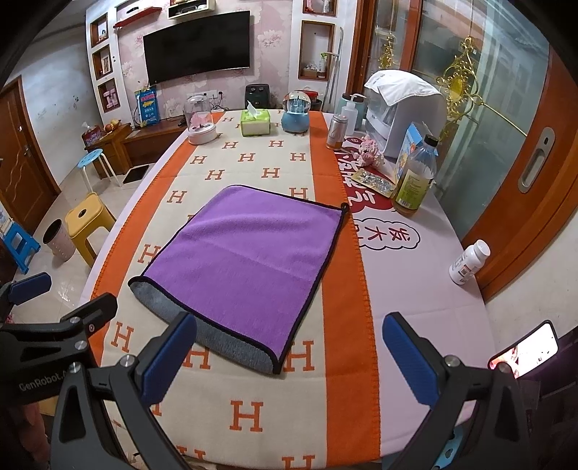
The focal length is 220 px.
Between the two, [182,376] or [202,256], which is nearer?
[182,376]

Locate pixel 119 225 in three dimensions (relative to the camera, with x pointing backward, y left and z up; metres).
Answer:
(-0.423, 0.420, 0.057)

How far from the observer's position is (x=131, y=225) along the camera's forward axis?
1.386 feet

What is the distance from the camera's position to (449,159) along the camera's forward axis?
2.054 ft

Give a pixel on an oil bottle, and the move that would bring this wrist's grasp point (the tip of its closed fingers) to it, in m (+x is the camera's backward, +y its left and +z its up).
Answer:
(414, 181), offset (-0.277, -0.265, 0.181)

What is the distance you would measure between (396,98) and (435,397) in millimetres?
672

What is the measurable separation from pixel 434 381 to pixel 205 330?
291mm

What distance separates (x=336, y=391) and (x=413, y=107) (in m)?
0.713

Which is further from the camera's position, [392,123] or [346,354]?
[392,123]

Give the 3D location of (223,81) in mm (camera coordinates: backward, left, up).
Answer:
(-1663, 669, 1656)

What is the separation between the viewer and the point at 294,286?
353 mm

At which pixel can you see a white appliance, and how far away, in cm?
(405, 112), 49.7 cm

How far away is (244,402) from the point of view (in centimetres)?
24.2

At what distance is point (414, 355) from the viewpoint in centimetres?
7.6

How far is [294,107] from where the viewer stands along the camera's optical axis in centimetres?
65.3

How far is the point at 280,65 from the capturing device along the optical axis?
5.120 feet

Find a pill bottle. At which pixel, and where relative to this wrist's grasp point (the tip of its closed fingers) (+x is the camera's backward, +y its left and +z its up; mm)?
[468, 262], offset (-195, -343, 9)

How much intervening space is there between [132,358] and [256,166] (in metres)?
0.570

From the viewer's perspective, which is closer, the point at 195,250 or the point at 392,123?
the point at 195,250

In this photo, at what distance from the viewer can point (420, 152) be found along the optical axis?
377 millimetres
